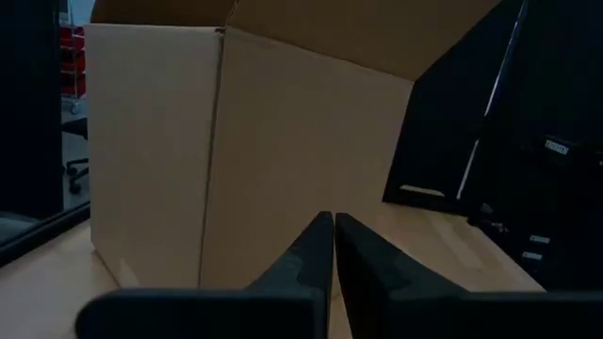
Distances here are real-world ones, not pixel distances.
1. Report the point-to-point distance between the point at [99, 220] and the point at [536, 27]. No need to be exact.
About 35in.
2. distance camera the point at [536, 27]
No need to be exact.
Maybe 26in.
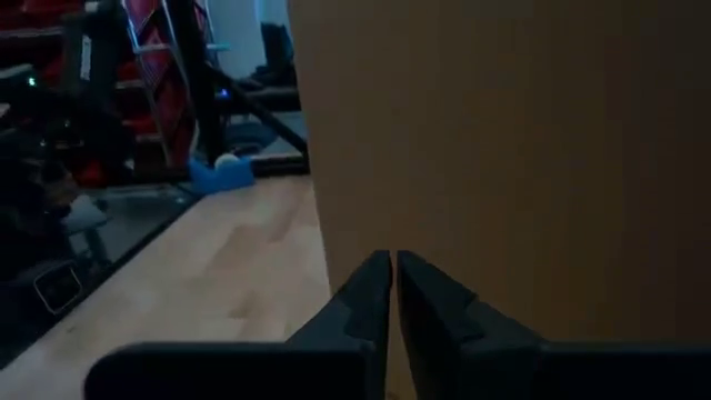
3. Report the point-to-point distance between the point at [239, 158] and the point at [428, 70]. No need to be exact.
About 27in.
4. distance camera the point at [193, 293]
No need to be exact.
Maybe 16in.
